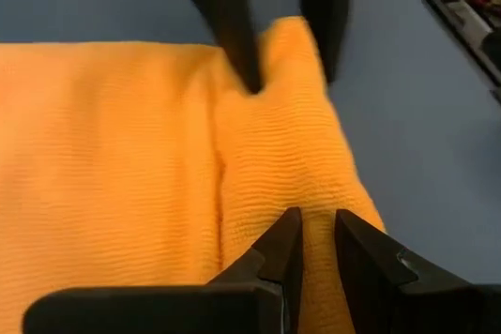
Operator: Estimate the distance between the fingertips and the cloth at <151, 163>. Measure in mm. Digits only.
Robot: 75
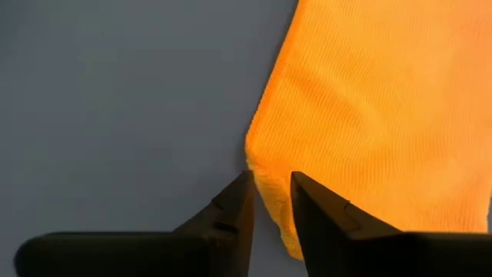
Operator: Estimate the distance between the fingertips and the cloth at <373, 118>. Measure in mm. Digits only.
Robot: 92
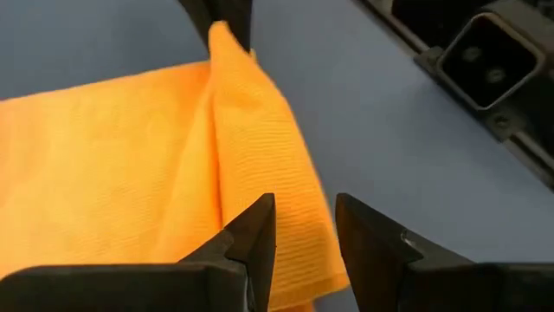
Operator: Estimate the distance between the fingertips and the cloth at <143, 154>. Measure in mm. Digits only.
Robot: 108
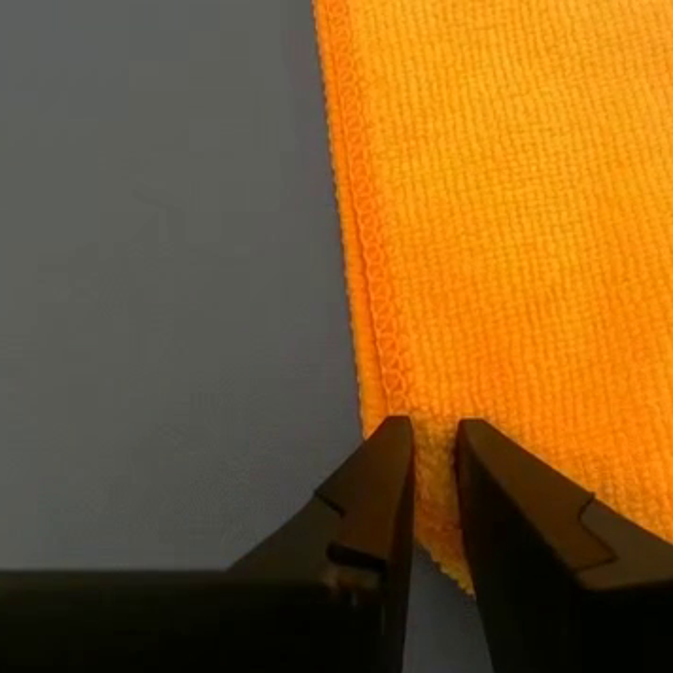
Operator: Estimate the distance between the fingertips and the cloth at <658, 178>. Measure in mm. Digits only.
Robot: 68
